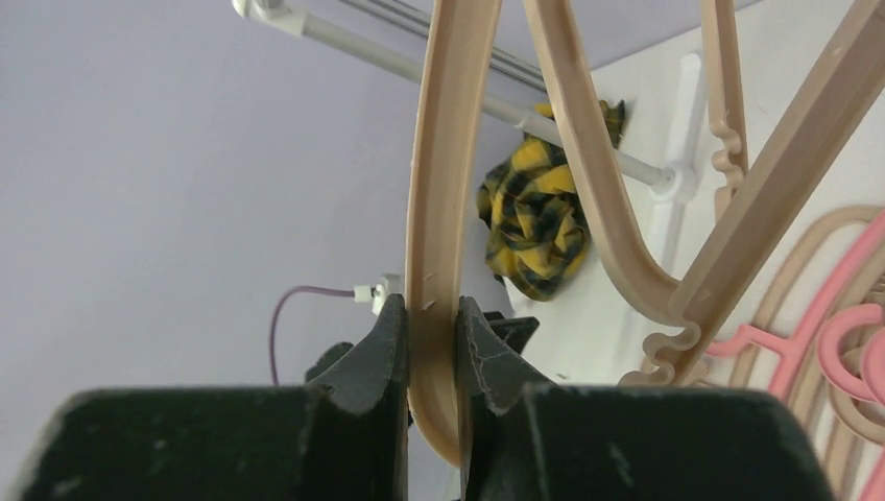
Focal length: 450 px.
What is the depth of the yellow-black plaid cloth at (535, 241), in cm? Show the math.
Physical span: about 24.2 cm
Endpoints: (509, 157), (552, 295)
Span in pixels = sqrt((552 - 509)^2 + (295 - 157)^2) = 145 px
Distance = focal length * physical span / span in pixels = 450 * 24.2 / 145 = 75.1 cm
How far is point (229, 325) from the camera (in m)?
0.78
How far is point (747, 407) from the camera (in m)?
0.03
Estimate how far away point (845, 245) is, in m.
0.41
